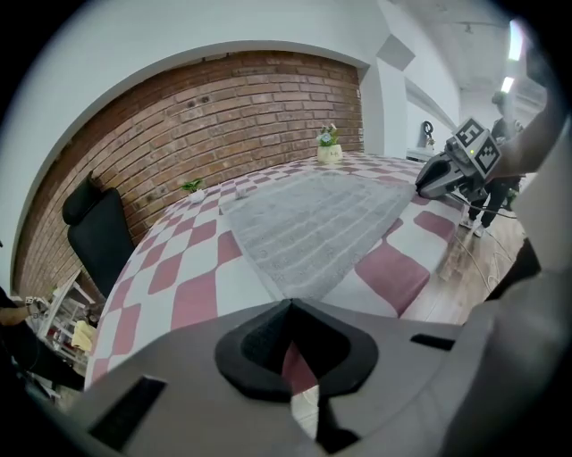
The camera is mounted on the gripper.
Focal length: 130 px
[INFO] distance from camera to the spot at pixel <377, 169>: 16 inches
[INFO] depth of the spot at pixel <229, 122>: 21 inches
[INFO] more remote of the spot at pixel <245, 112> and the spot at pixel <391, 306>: The spot at pixel <245, 112>
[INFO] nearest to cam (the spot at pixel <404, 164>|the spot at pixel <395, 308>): The spot at pixel <395, 308>
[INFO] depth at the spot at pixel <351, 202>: 9 inches
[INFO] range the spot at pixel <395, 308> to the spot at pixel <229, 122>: 34 inches
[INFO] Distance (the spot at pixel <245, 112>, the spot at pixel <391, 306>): 34 inches
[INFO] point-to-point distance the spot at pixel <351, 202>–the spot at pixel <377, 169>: 13 inches
